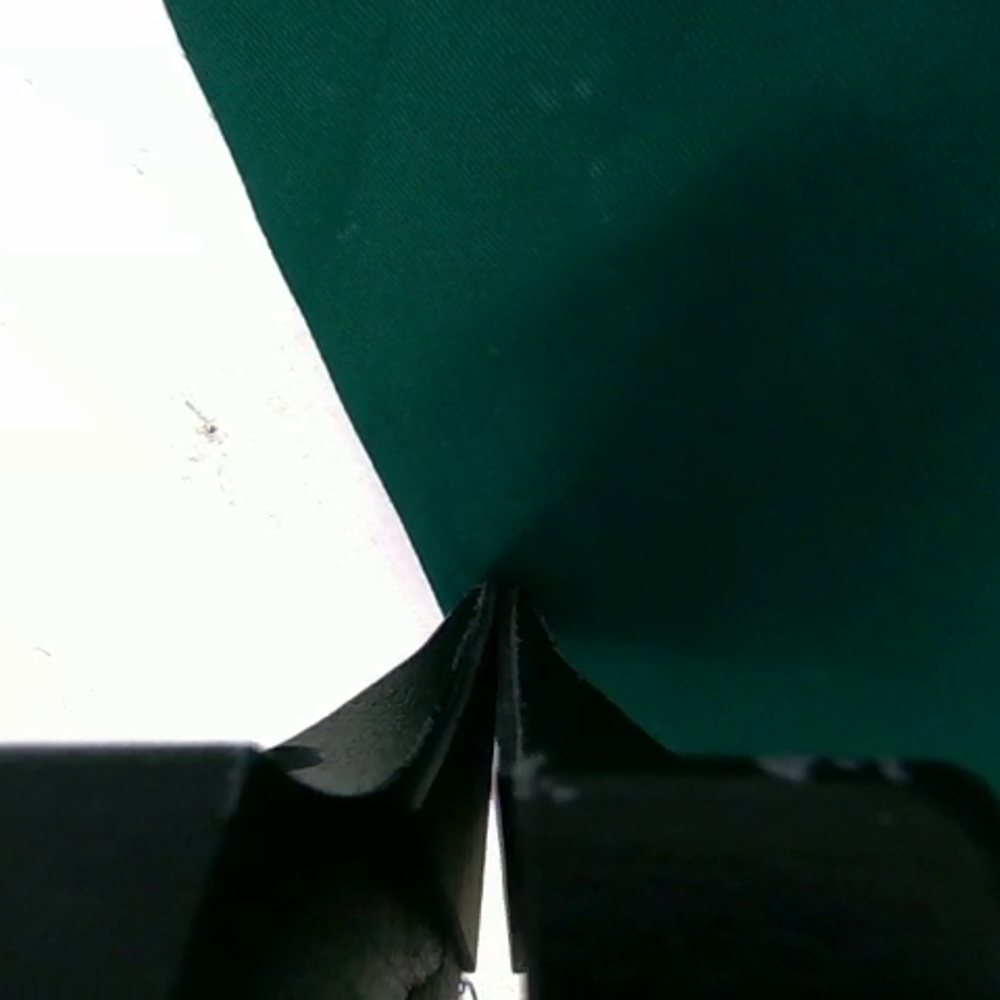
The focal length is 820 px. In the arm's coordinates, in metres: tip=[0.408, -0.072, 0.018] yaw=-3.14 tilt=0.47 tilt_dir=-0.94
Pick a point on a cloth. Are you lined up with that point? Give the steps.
Cloth: pixel (765, 313)
Where the gripper would land: (503, 603)
Error right in the image: about 0.039 m
Error up in the image: about 0.058 m
Image right, in the arm's axes = (cos(yaw), sin(yaw)) = (cos(-3.14), sin(-3.14)) = (-1.000, -0.002)
Image up, in the arm's axes = (-sin(yaw), cos(yaw)) = (0.002, -1.000)
Move = error right * image right + error up * image up = 0.039 * (-1.000, -0.002) + 0.058 * (0.002, -1.000) = (-0.039, -0.058) m
Target = tip + move = (0.408, -0.072) + (-0.039, -0.058) = (0.369, -0.130) m
Distance to move = sqrt((-0.039)^2 + (-0.058)^2) = 0.070 m
Lined up (within 0.02 m)? 0.070 >= 0.02, so no
